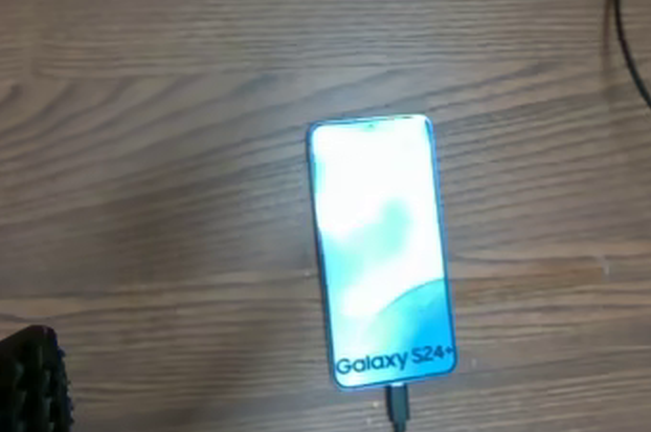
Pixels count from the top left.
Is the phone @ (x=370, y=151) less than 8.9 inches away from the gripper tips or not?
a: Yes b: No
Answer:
b: No
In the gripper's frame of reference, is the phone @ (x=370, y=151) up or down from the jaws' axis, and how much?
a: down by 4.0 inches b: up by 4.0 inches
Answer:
a: down by 4.0 inches
